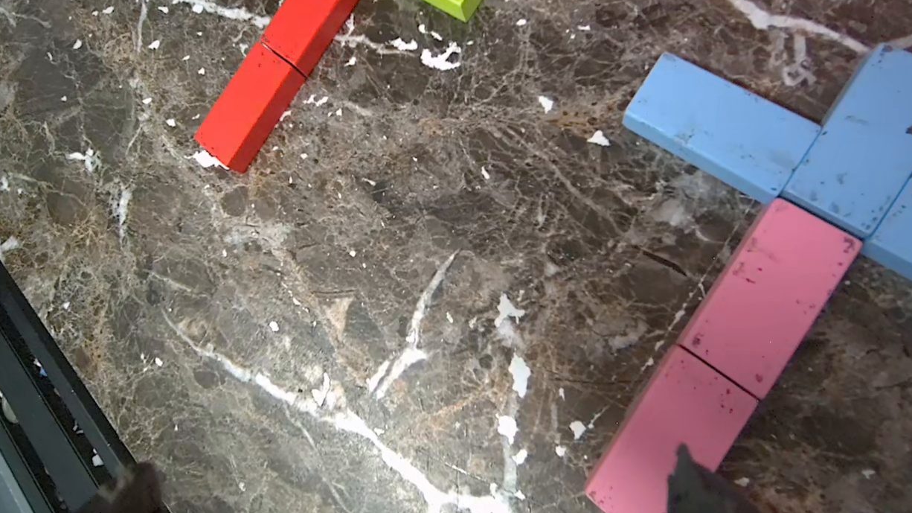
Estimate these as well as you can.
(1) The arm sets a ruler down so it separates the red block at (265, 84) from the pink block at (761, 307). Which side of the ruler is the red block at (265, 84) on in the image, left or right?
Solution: left
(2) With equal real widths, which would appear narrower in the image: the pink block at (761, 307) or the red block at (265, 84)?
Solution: the red block
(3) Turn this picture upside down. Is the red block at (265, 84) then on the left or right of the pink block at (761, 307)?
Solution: right
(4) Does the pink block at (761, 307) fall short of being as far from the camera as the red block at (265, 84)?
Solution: yes
